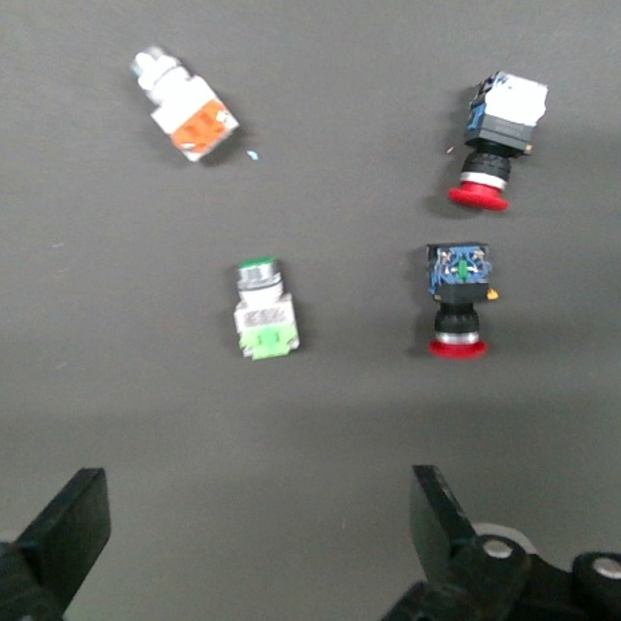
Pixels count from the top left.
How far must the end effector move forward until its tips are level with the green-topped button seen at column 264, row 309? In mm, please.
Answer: around 175 mm
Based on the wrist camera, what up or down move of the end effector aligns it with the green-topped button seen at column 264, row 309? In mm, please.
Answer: up by 44 mm
